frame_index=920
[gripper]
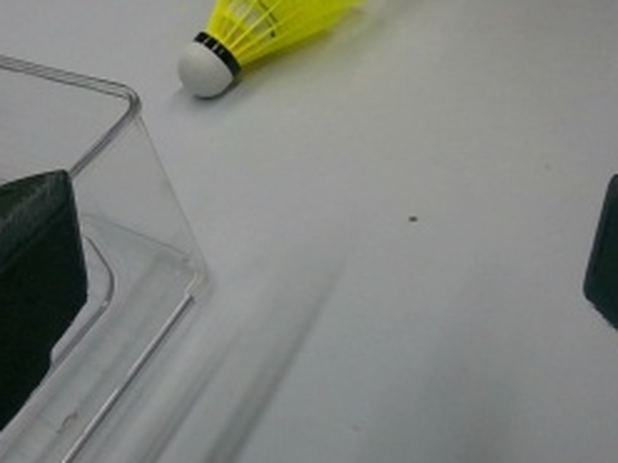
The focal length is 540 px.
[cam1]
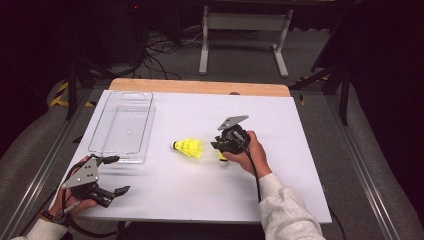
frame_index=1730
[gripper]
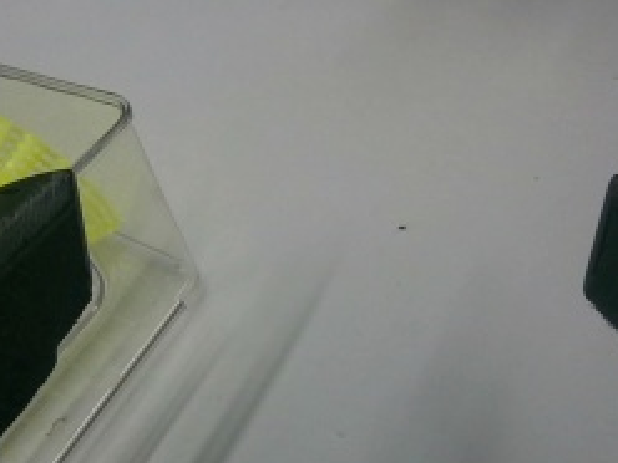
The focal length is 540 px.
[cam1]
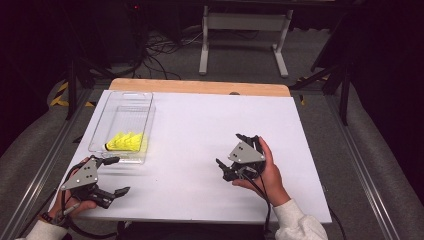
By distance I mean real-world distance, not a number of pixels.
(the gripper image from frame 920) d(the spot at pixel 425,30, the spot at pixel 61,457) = 25 centimeters
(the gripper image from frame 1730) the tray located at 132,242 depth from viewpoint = 16 centimeters
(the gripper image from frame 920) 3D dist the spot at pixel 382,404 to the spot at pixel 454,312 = 4 centimeters
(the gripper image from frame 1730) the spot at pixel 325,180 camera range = 22 centimeters
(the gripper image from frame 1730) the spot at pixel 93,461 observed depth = 16 centimeters
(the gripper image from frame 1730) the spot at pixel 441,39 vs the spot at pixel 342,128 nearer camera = the spot at pixel 342,128
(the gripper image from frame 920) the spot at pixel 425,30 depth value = 28 centimeters
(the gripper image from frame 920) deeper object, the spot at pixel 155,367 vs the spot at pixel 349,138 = the spot at pixel 349,138
